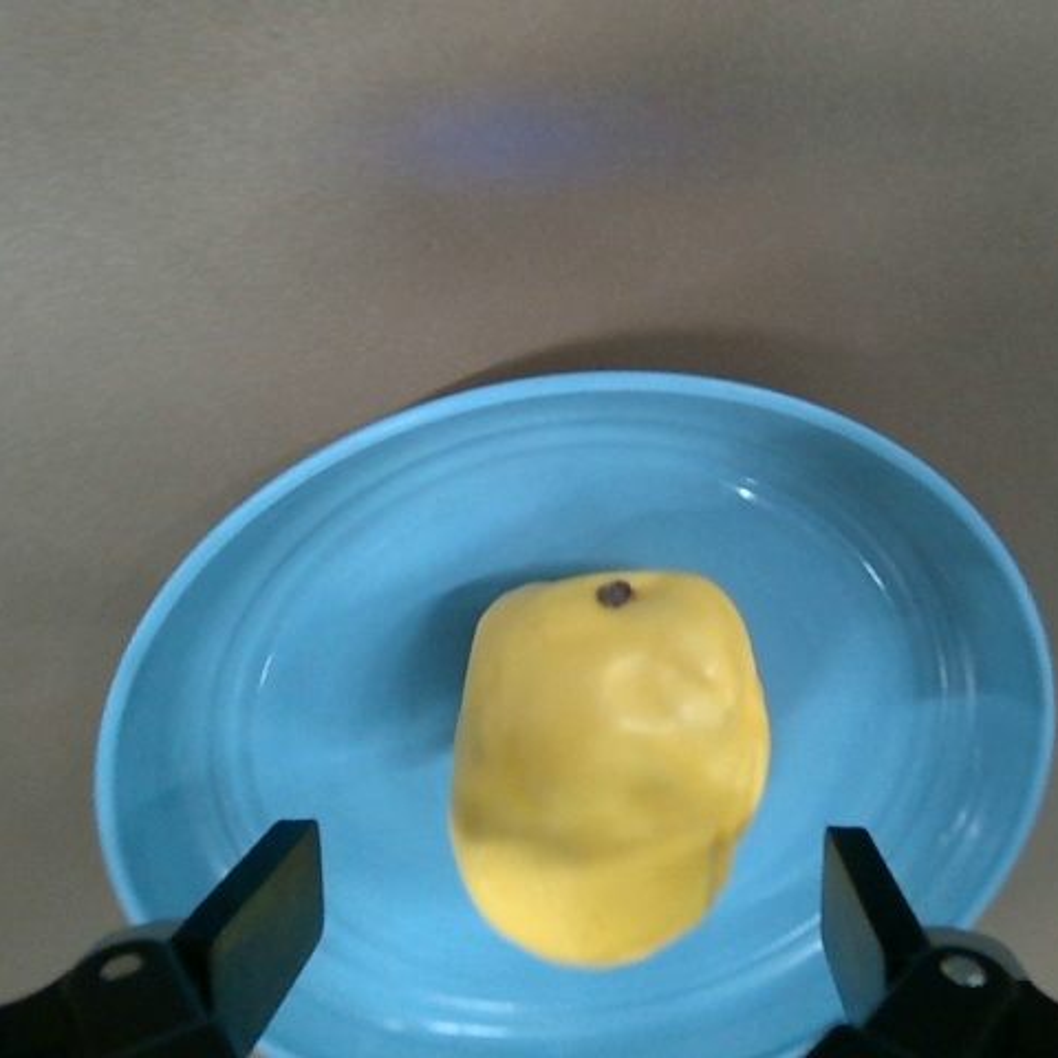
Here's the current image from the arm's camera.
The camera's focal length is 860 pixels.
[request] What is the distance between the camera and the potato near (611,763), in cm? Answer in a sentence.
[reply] The depth of the potato near (611,763) is 14.1 centimetres.
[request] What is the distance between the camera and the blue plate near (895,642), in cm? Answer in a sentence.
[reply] The depth of the blue plate near (895,642) is 19.4 centimetres.
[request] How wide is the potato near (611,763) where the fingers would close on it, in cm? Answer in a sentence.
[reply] To fit around the potato near (611,763), the fingers should spread 5.7 centimetres.
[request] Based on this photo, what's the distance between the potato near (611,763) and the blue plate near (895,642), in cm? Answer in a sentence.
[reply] The Euclidean distance from the potato near (611,763) to the blue plate near (895,642) measures 8.3 centimetres.
